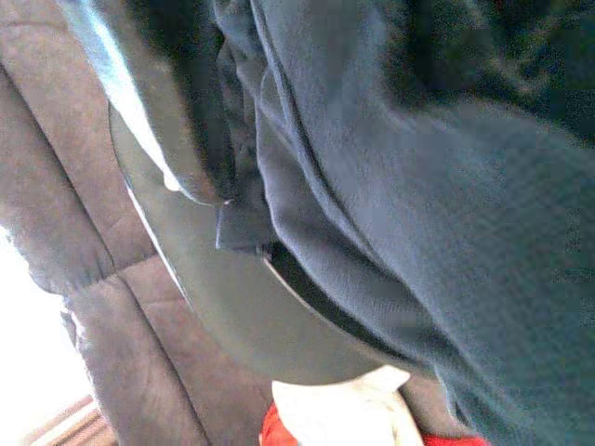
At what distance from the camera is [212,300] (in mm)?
359

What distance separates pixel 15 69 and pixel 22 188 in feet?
0.873

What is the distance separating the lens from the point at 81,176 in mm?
873

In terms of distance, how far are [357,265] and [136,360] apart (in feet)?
3.238

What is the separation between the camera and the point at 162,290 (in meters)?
0.933

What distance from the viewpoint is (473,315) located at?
0.198 ft

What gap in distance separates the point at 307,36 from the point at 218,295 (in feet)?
1.010

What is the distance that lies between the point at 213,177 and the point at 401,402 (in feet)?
2.124

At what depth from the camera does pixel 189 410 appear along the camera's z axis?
3.088ft

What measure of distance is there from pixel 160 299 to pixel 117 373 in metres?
0.212

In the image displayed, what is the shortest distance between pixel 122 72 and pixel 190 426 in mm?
1065

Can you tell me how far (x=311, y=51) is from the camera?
0.255 feet

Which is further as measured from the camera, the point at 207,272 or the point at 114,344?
the point at 114,344

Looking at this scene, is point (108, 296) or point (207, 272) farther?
point (108, 296)

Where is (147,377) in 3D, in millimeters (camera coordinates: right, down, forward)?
(-382, 375, 923)

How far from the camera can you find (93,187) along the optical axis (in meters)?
0.880

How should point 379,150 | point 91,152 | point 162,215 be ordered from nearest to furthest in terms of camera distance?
point 379,150
point 162,215
point 91,152

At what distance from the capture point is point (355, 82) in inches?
2.71

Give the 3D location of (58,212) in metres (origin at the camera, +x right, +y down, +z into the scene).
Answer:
(-0.571, -0.037, 0.868)

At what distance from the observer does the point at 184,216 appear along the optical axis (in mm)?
347

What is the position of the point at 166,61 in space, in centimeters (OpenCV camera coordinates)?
(-2.0, -2.5, 5.5)

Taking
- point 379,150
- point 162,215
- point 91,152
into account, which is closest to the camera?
point 379,150

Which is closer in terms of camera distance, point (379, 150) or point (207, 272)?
point (379, 150)
